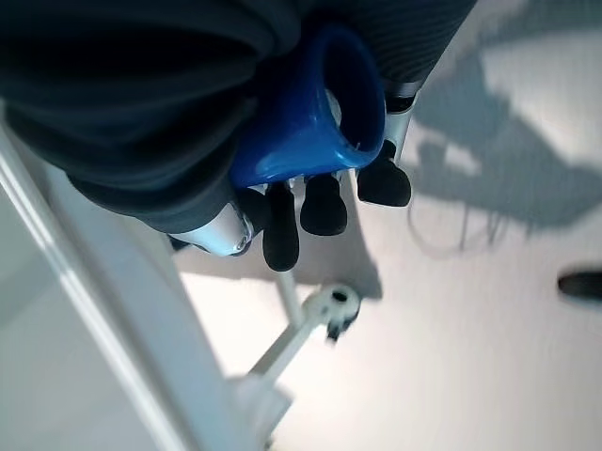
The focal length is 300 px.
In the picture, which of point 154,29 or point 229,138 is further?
point 229,138

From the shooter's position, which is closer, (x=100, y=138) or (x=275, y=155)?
(x=100, y=138)

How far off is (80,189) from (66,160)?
12mm

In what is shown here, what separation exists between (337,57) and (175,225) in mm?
66

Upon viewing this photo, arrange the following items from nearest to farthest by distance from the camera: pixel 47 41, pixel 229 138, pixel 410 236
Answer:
pixel 47 41, pixel 229 138, pixel 410 236

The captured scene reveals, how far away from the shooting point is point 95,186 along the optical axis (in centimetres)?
6.4

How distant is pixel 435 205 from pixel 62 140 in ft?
2.140

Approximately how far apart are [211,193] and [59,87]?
39 millimetres

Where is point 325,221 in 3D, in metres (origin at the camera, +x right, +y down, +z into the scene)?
(0.019, -0.009, 0.142)

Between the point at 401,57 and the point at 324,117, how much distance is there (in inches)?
1.32

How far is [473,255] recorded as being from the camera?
61.1cm

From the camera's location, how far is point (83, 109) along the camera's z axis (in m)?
0.046

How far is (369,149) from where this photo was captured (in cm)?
8.8

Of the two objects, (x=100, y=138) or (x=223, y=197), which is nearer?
(x=100, y=138)

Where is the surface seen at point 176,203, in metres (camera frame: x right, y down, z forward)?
(-0.025, -0.008, 0.068)

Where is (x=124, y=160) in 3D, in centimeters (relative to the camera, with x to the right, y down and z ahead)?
(-3.0, -1.5, 5.5)

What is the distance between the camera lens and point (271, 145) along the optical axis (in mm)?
87

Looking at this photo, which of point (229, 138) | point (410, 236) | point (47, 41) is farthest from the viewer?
point (410, 236)

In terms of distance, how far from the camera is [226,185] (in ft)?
0.277

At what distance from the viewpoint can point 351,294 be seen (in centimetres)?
75.6

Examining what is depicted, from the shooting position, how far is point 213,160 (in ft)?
0.231

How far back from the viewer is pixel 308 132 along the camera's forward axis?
0.084 metres

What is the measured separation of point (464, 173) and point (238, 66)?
0.621 metres
